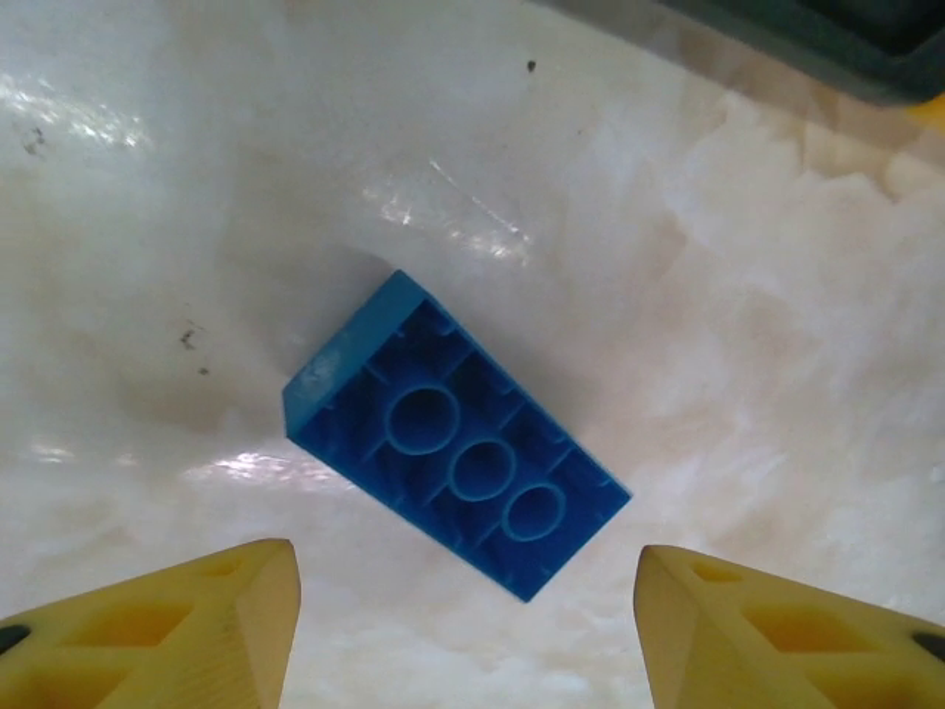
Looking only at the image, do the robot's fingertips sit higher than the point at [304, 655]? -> yes
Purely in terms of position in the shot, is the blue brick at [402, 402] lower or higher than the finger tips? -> higher
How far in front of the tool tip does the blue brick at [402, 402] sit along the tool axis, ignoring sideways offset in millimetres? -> 17
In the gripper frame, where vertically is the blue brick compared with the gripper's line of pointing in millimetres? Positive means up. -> 21
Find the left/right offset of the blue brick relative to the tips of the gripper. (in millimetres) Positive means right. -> -11
